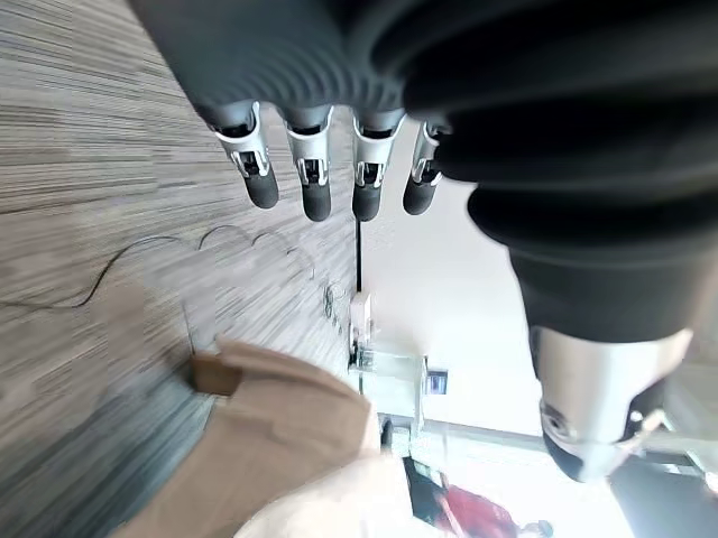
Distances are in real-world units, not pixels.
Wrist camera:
pixel x=595, y=471–pixel x=439, y=296 distance: 2299 millimetres
pixel x=663, y=267 ↔ pixel x=466, y=334 distance: 2491 millimetres
camera range to pixel x=663, y=267: 78 millimetres
